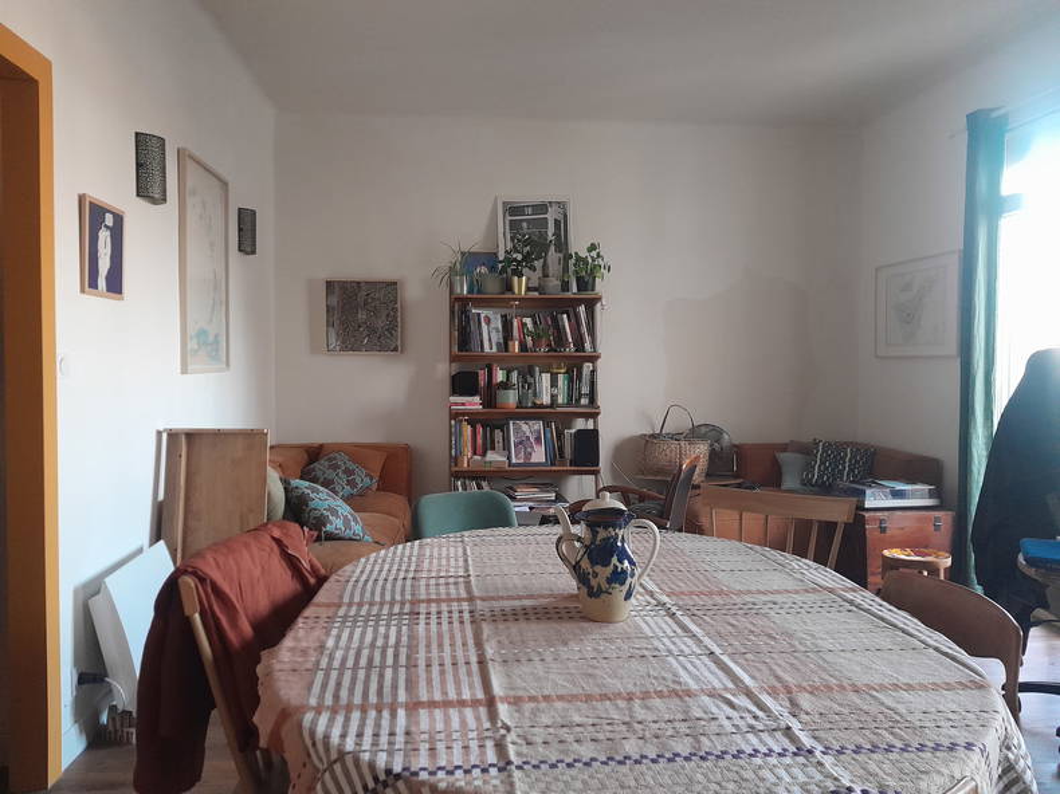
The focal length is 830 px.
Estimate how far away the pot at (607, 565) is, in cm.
146.5
